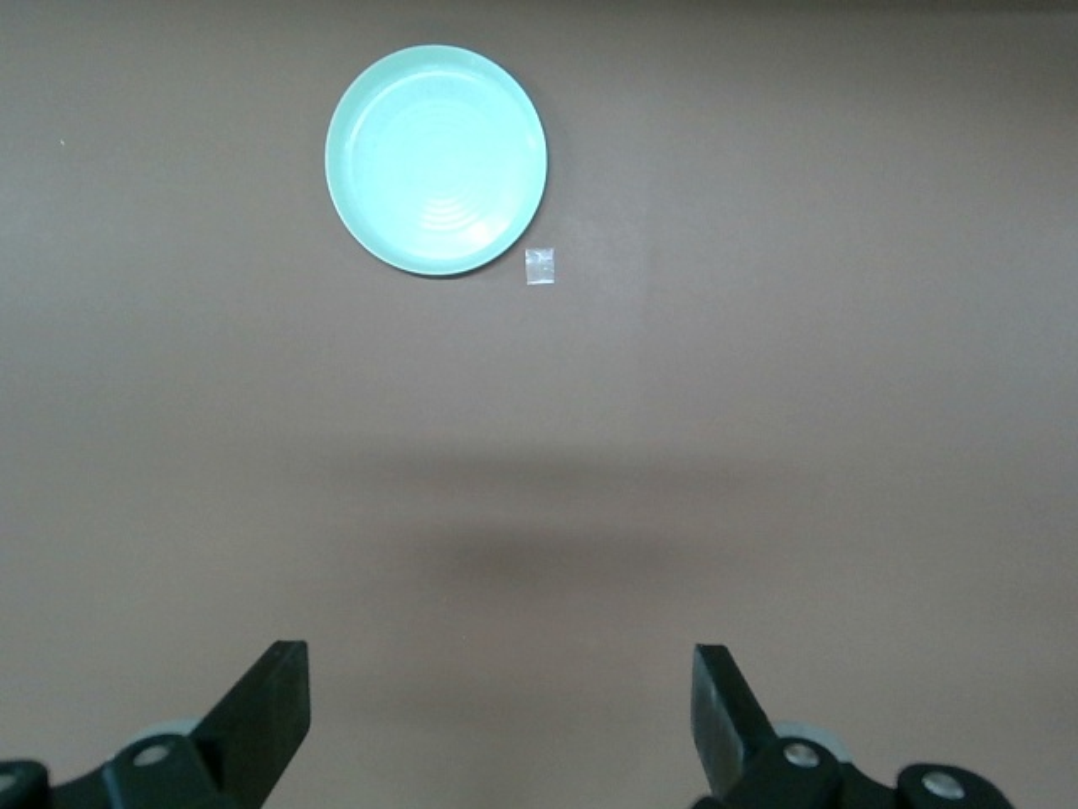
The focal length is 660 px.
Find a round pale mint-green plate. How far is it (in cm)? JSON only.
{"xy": [435, 144], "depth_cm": 55.0}
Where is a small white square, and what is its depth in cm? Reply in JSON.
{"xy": [536, 260], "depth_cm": 56.1}
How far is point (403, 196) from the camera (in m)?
0.556
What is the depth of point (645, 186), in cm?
55.1
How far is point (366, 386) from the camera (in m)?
0.579
